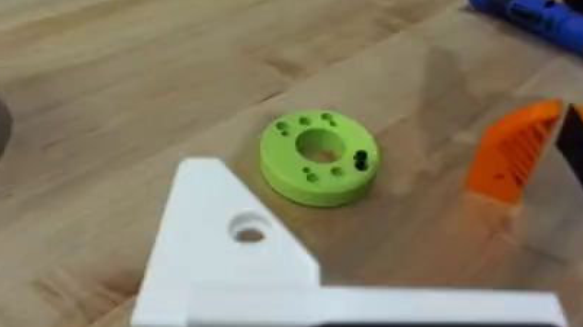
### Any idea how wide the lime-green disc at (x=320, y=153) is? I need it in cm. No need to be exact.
9

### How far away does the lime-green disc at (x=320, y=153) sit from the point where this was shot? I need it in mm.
410

